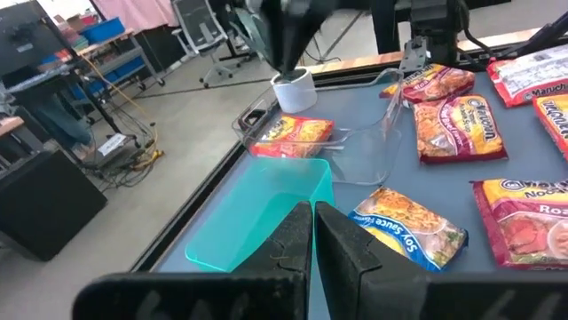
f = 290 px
(1) Which side of the red-and-yellow noodle packet located at [551, 106] are the gripper jaws on in the image, right or left?
Solution: left
(2) With respect to the red ramen packet located at [524, 205], does the red-and-yellow noodle packet located at [551, 106] appear down or up in the frame?
Solution: up
(3) Should the robot shift its gripper right or left to close the space between the gripper and the red ramen packet located at [524, 205]?
Solution: right
